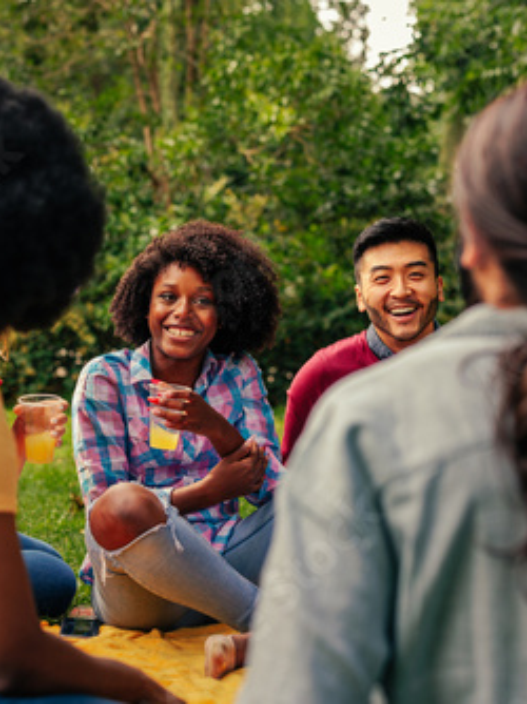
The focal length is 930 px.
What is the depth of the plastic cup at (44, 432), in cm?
322.1
